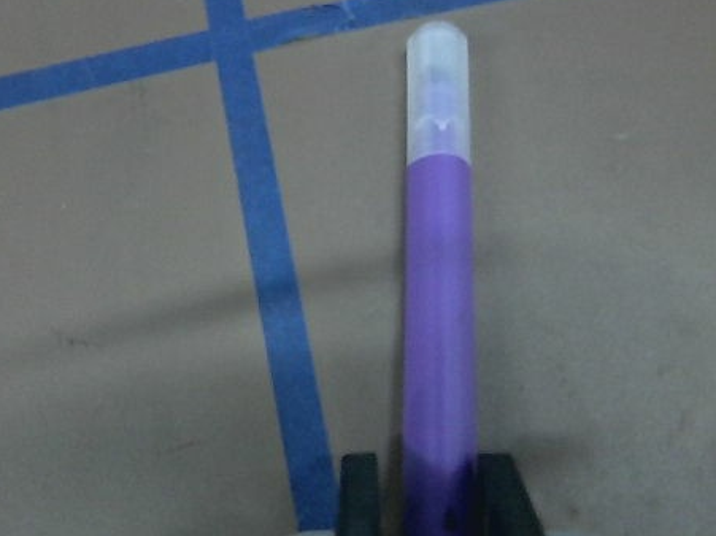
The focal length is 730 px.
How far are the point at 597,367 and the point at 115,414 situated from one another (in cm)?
11.2

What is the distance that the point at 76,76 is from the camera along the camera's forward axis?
196mm

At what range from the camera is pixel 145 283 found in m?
0.180

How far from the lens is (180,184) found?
186 millimetres

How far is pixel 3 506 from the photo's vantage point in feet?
0.554

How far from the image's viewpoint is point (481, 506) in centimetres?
15.4

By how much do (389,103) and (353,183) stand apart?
2.4 centimetres

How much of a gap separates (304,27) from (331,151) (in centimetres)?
3.7

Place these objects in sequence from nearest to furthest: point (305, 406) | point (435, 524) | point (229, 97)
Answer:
point (435, 524)
point (305, 406)
point (229, 97)

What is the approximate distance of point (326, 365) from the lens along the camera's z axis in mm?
173

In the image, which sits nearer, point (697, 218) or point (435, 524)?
point (435, 524)

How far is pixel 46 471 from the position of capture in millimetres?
170

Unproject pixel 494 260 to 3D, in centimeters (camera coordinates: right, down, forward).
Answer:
(3.3, -0.2, 17.8)

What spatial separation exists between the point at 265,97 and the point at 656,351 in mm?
115

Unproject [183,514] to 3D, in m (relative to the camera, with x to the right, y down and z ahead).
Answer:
(-0.039, 0.055, 0.167)

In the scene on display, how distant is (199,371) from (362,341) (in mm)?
39

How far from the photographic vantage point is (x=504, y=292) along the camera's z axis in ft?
0.576

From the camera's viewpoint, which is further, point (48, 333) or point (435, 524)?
point (48, 333)

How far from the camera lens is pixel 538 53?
0.628 ft

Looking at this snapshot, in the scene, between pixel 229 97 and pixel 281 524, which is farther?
pixel 229 97

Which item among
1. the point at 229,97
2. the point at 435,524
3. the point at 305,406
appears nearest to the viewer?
the point at 435,524

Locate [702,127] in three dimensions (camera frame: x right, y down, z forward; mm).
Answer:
(88, -36, 184)

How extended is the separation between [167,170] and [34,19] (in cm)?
6.1
